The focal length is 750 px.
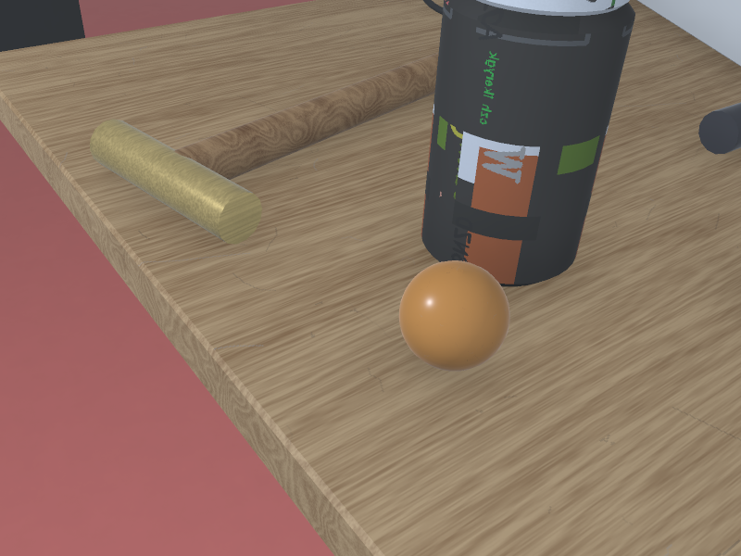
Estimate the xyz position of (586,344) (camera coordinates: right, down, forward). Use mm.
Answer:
(91, 28, 316)

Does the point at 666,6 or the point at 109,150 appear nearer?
the point at 109,150

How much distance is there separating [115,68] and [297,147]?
7.57 inches

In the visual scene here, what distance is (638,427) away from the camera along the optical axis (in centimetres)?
27.9

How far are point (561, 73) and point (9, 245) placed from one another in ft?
6.326

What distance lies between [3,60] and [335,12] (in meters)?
0.275

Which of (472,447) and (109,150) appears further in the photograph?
(109,150)

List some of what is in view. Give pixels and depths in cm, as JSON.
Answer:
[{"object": "hammer", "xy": [249, 148], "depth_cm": 40.5}]

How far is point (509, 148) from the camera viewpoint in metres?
0.300

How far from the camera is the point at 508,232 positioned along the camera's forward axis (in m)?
0.322

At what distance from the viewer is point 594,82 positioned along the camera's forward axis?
0.287 m

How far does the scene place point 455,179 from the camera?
321 millimetres

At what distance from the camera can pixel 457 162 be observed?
31.6 cm

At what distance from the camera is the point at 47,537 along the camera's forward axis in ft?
4.111

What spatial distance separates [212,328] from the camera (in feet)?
1.029

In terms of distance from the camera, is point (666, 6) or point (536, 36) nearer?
point (536, 36)

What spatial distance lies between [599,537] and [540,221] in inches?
5.23

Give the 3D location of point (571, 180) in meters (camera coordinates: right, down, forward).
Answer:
(0.083, -0.040, 0.312)
